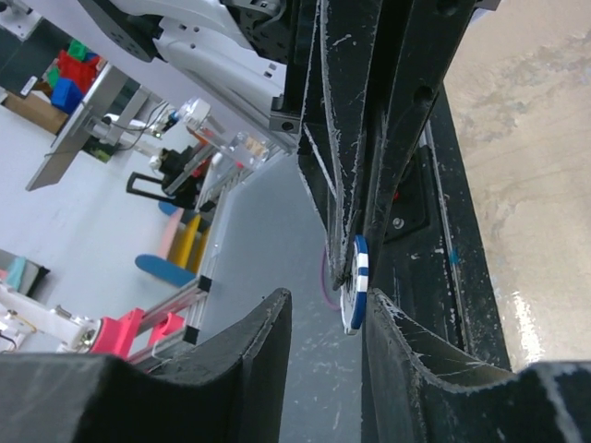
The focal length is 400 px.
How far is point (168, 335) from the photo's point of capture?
772 mm

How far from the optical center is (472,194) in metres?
0.418

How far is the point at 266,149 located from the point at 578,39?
0.642 m

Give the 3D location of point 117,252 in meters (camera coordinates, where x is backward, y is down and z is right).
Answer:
(-2.676, 0.200, -1.135)

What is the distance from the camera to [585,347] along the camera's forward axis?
26.5 centimetres

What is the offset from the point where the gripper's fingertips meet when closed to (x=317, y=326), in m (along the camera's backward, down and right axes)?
(-0.353, 0.103, 0.016)

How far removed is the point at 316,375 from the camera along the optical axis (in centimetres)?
45.8

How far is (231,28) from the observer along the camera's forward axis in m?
0.318

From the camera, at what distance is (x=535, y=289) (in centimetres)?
31.4

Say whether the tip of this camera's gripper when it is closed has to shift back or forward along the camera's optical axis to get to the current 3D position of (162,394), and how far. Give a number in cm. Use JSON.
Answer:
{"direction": "back", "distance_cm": 10.2}

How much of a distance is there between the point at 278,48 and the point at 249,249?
512 millimetres

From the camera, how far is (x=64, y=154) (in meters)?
1.101

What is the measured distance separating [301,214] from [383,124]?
52.4 cm

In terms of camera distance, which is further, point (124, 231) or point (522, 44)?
point (124, 231)

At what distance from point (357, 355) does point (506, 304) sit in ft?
0.541

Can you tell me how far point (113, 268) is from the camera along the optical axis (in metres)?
2.623

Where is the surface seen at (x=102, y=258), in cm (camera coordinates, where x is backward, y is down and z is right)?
(-261.1, 23.5, -120.3)

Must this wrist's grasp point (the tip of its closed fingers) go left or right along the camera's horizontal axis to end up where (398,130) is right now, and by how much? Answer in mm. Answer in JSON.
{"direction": "right", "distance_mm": 28}

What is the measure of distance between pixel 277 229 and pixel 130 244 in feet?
7.479

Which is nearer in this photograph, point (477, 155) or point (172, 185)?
point (477, 155)

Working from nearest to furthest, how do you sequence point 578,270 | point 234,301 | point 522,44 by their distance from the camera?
point 578,270, point 522,44, point 234,301

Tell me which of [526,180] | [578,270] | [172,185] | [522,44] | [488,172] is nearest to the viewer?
[578,270]

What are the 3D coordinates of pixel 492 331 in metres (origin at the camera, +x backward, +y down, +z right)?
(-0.326, 0.094, 0.168)

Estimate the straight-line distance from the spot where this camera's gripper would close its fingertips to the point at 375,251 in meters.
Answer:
0.028

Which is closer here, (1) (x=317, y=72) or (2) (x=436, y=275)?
(1) (x=317, y=72)

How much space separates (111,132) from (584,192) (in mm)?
1154

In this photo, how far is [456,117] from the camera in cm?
50.0
